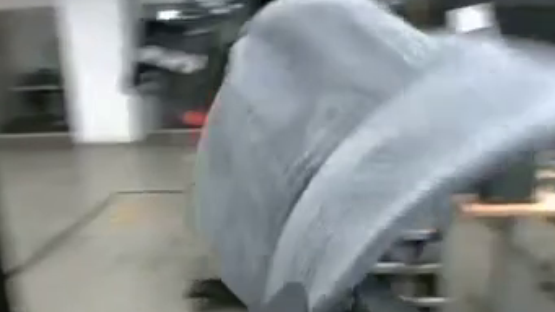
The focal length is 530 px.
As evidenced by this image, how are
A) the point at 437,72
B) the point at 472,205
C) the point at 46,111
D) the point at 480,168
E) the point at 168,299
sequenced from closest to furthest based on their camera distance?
the point at 480,168, the point at 437,72, the point at 472,205, the point at 168,299, the point at 46,111

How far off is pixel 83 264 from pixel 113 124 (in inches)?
108.21

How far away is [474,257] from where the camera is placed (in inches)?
146.19

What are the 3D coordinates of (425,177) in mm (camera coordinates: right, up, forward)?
(32, -5, 114)

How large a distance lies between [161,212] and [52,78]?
2282mm

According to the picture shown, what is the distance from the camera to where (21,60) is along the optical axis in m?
5.859

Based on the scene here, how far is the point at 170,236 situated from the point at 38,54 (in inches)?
118.59

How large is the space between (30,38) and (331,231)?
21.181ft

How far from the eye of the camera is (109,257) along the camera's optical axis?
12.451ft

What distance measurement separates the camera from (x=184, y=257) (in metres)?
3.749

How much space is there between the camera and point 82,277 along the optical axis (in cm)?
345.9

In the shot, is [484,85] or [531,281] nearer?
[484,85]

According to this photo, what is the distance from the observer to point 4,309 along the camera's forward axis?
2.220ft

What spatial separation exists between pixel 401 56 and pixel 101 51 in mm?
6266

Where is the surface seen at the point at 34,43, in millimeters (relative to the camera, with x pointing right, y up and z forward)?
(-2652, 1228, 5842)

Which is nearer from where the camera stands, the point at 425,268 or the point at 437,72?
the point at 437,72

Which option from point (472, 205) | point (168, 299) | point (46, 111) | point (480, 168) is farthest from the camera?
point (46, 111)

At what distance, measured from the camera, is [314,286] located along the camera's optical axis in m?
0.113

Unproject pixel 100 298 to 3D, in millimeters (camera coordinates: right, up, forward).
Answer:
(-1100, -881, 3157)

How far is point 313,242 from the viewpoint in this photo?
4.77 inches

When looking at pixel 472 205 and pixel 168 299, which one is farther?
pixel 168 299

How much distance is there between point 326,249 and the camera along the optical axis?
118mm
